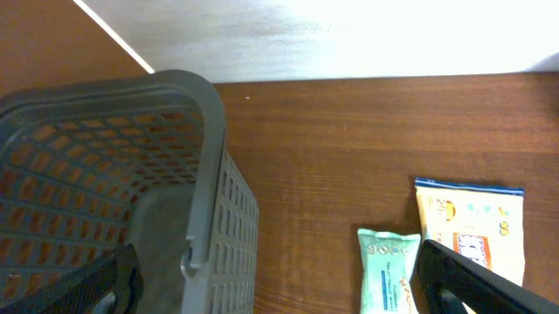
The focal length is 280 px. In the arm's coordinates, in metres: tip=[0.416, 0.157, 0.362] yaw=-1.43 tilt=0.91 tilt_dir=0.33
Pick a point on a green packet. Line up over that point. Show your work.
Green packet: at (389, 249)
Going straight down, the gripper lands at: (337, 281)
Error right in the picture ≈ 0.076 m
Error up in the picture ≈ 0.041 m
Picture right, in the arm's axes = (cos(yaw), sin(yaw)) = (cos(-1.43), sin(-1.43)) = (0.140, -0.990)
Picture up, in the arm's axes = (-sin(yaw), cos(yaw)) = (0.990, 0.140)
Move = error right × picture right + error up × picture up = 0.076 × (0.140, -0.990) + 0.041 × (0.990, 0.140) = (0.051, -0.070) m
New position = tip + move = (0.416, 0.157) + (0.051, -0.070) = (0.467, 0.087) m
Length of the move = √(0.051² + (-0.070)²) = 0.087 m
Lined up already (within 0.02 m)? 0.087 ≥ 0.02, so no
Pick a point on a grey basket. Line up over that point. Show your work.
Grey basket: at (120, 174)
Going straight down, the gripper lands at: (337, 281)
Error right in the picture ≈ -0.326 m
Error up in the picture ≈ 0.154 m
Picture right, in the arm's axes = (cos(yaw), sin(yaw)) = (cos(-1.43), sin(-1.43)) = (0.140, -0.990)
Picture up, in the arm's axes = (-sin(yaw), cos(yaw)) = (0.990, 0.140)
Move = error right × picture right + error up × picture up = -0.326 × (0.140, -0.990) + 0.154 × (0.990, 0.140) = (0.107, 0.344) m
New position = tip + move = (0.416, 0.157) + (0.107, 0.344) = (0.523, 0.501) m
Length of the move = √(0.107² + 0.344²) = 0.360 m
Lined up already (within 0.02 m)? 0.360 ≥ 0.02, so no
